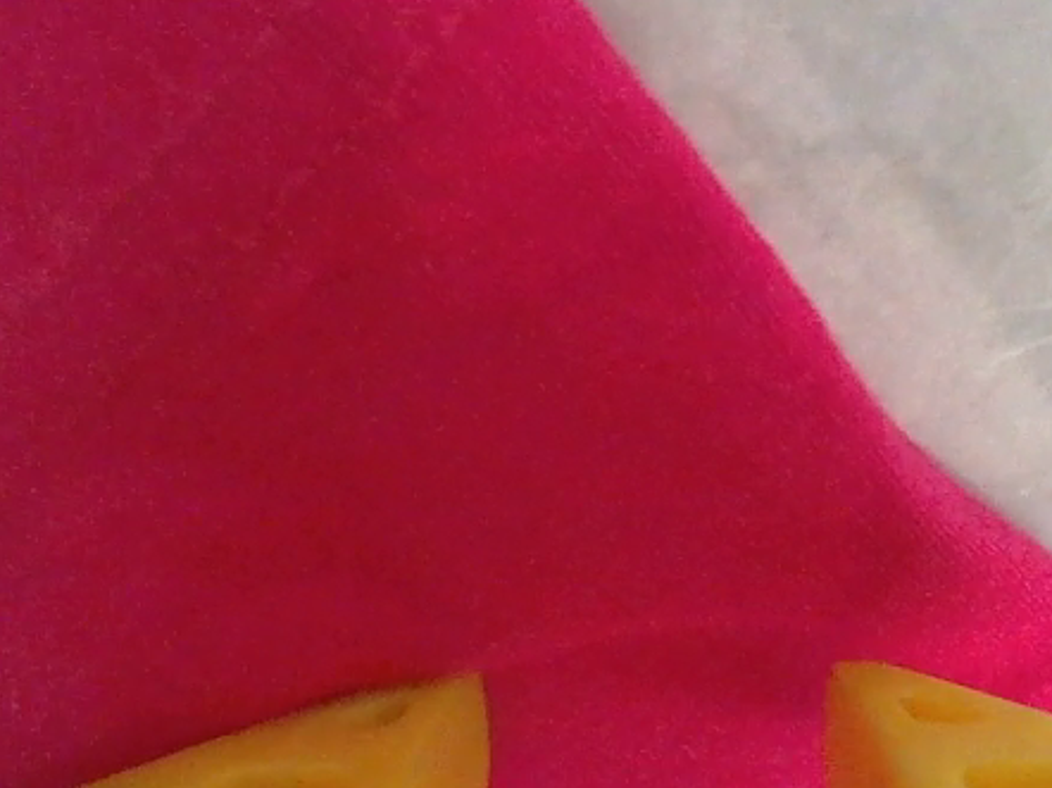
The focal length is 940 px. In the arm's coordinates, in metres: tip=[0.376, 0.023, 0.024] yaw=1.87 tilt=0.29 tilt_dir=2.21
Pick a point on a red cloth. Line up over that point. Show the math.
Red cloth: at (351, 348)
Going straight down, the gripper lands at: (645, 690)
Error right in the image ~ -0.024 m
Error up in the image ~ 0.040 m
Image right, in the arm's axes = (cos(yaw), sin(yaw)) = (cos(1.87), sin(1.87)) = (-0.295, 0.956)
Image up, in the arm's axes = (-sin(yaw), cos(yaw)) = (-0.956, -0.295)
Move = error right * image right + error up * image up = -0.024 * (-0.295, 0.956) + 0.040 * (-0.956, -0.295) = (-0.031, -0.035) m
Goal = tip + move = (0.376, 0.023) + (-0.031, -0.035) = (0.345, -0.012) m
Distance to move = sqrt((-0.031)**2 + (-0.035)**2) = 0.047 m
Lined up to begin with (within 0.02 m)? 0.047 >= 0.02, so no
